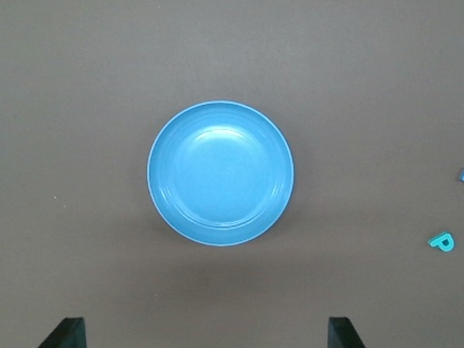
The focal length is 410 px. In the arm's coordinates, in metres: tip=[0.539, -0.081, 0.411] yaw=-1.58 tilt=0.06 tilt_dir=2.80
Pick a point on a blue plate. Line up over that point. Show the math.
Blue plate: at (220, 175)
Going straight down, the gripper lands at: (233, 173)
Error right in the picture ≈ -0.017 m
Error up in the picture ≈ -0.002 m
Picture right, in the arm's axes = (cos(yaw), sin(yaw)) = (cos(-1.58), sin(-1.58)) = (-0.009, -1.000)
Picture up, in the arm's axes = (-sin(yaw), cos(yaw)) = (1.000, -0.009)
Move = error right × picture right + error up × picture up = -0.017 × (-0.009, -1.000) + (-0.002) × (1.000, -0.009) = (-0.002, 0.017) m
Target = tip + move = (0.539, -0.081) + (-0.002, 0.017) = (0.537, -0.064) m
Length of the move = √((-0.002)² + 0.017²) = 0.017 m
Lined up to begin with (within 0.02 m)? 0.017 < 0.02, so yes
